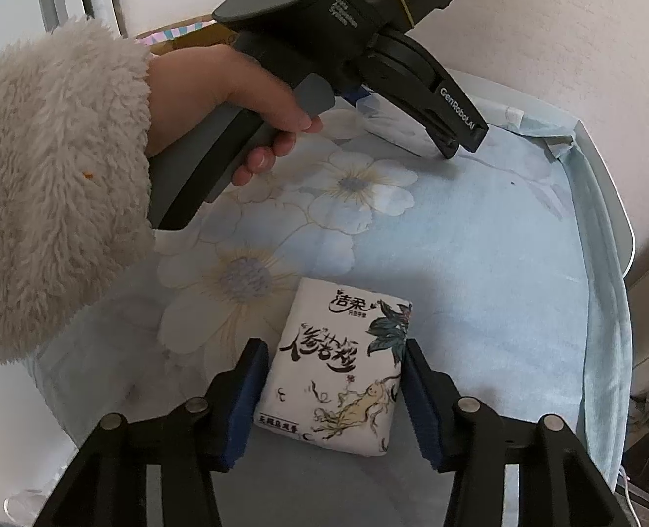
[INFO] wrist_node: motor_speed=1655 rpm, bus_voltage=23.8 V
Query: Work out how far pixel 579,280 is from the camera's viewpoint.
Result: Approximately 13.3 cm
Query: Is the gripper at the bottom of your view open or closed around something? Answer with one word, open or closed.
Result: Closed
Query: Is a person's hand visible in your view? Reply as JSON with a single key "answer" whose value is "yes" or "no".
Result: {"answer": "yes"}
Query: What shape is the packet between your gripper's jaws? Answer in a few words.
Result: A rounded rectangular block
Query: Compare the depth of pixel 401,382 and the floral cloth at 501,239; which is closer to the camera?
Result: Pixel 401,382
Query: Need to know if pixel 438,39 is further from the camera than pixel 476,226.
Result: Yes
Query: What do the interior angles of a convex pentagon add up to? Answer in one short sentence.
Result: The interior angles of a convex pentagon add up to 540 degrees.
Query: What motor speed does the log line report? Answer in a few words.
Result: 1655 rpm
